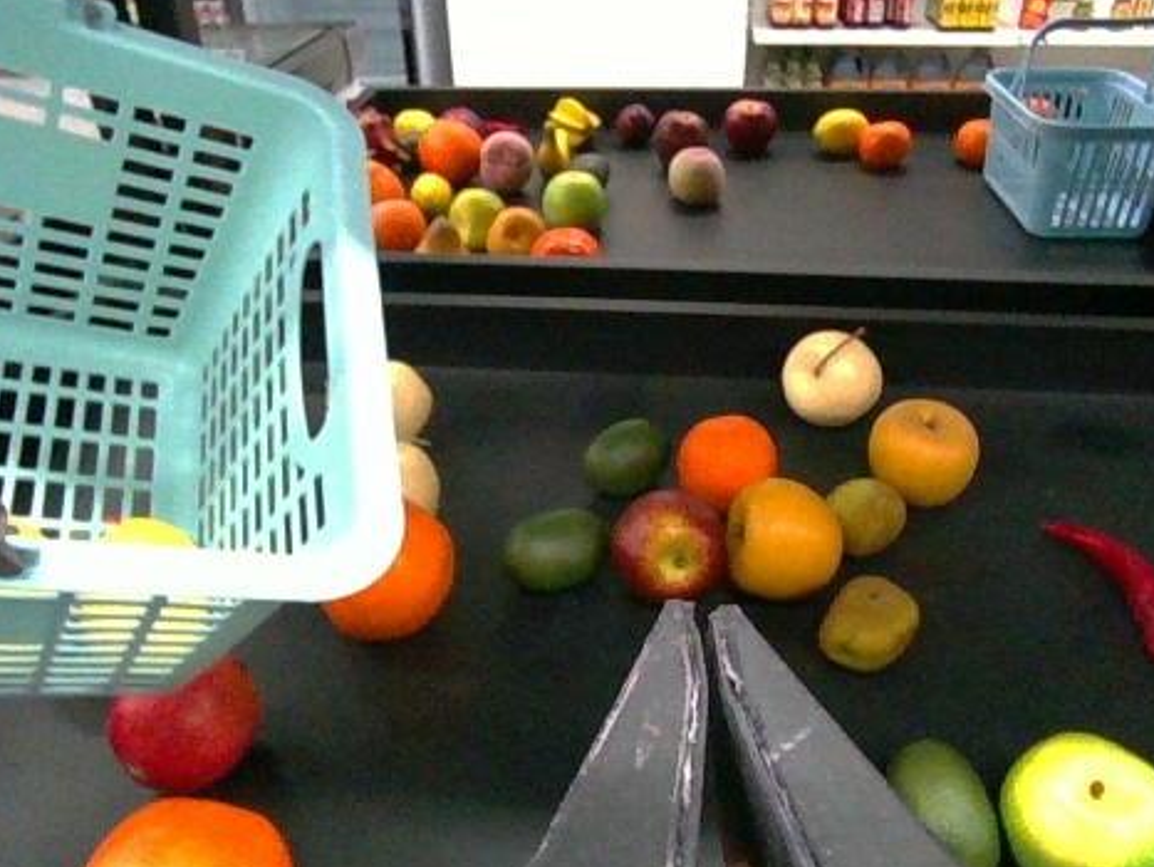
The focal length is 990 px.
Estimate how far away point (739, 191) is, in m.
1.431
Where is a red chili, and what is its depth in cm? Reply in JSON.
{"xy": [1150, 600], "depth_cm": 67.0}
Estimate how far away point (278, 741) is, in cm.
61.1
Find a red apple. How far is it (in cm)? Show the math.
Pixel: (667, 546)
Edges: (610, 547), (724, 547)
Apparent span = 724 − 610 = 114 px
Actual span ≈ 8.1 cm
Distance = focal length × actual span / apparent span = 990 × 8.1 / 114 = 70.3 cm
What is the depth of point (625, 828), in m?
0.067
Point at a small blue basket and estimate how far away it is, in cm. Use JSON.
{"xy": [1088, 152], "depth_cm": 120.5}
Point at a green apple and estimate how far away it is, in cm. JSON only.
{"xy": [1088, 818], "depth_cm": 50.3}
